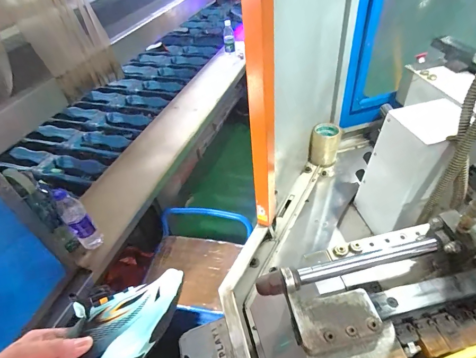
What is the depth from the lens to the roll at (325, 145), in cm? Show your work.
Edge pixels: (325, 122), (325, 167)
True size across the view ~ 15.0 cm
Apparent size = 167 - 122 = 45 px
Focal length ~ 300 px
Distance from the camera = focal length * true size / apparent size = 300 * 15.0 / 45 = 100.0 cm
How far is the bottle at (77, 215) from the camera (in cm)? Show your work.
Edge pixels: (57, 188), (95, 249)
True size across the view ~ 20.3 cm
Apparent size = sqrt((95 - 57)**2 + (249 - 188)**2) = 72 px
Distance from the camera = focal length * true size / apparent size = 300 * 20.3 / 72 = 84.6 cm
